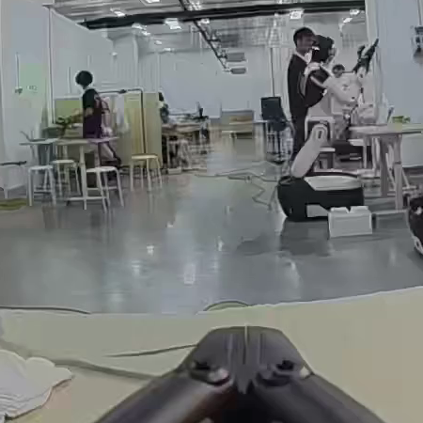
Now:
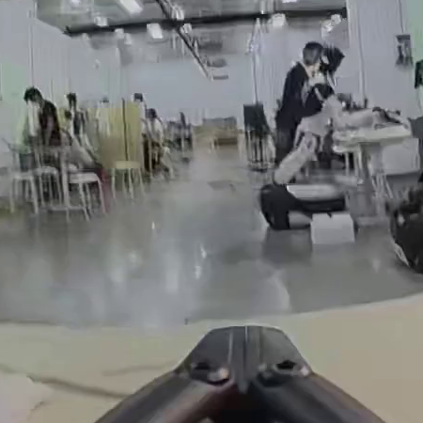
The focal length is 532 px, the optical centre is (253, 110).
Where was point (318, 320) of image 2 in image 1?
[334, 309]
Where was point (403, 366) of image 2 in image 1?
[422, 349]
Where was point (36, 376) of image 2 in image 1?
[56, 359]
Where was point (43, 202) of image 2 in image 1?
[61, 193]
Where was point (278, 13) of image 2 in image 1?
[296, 5]
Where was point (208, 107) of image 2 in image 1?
[226, 100]
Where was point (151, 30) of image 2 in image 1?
[169, 23]
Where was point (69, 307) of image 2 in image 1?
[87, 296]
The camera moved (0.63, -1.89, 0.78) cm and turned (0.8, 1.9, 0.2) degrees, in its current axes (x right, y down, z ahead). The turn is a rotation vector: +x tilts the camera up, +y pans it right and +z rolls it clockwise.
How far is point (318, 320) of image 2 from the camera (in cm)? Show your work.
Match in image 1: (334, 309)
Lens distortion: too large to triangulate
Estimated depth ≈ 121.5 cm
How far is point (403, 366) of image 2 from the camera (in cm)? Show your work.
Match in image 1: (422, 349)
Lens distortion: too large to triangulate
Estimated depth ≈ 91.3 cm
